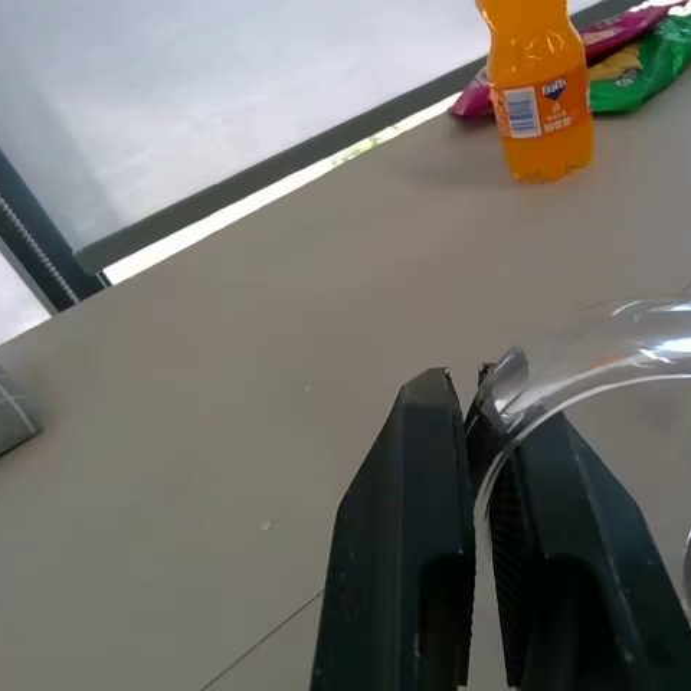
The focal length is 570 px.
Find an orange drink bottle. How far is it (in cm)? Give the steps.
Location: (539, 75)
Endpoints: (492, 93), (586, 79)
Apparent span = sqrt((586 - 492)**2 + (93 - 79)**2) = 95 px
Physical span ~ 5.9 cm
Depth = focal length * physical span / apparent span = 570 * 5.9 / 95 = 35.4 cm
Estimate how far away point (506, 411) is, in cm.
7.6
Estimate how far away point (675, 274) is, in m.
0.256
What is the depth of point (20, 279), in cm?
58.5
